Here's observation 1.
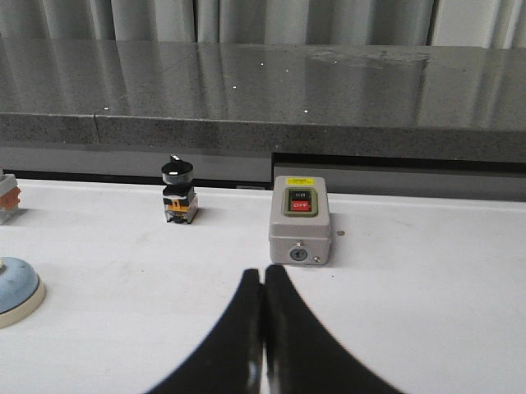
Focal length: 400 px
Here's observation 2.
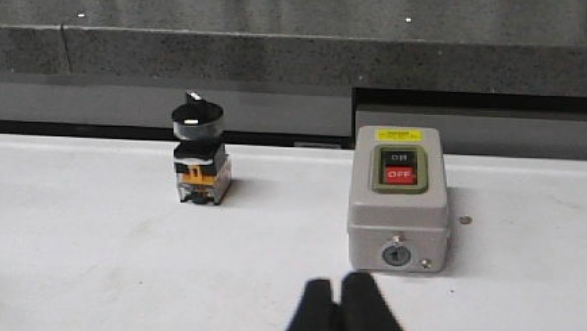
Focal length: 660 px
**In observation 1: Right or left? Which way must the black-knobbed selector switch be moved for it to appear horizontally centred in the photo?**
right

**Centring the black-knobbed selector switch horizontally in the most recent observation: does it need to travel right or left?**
right

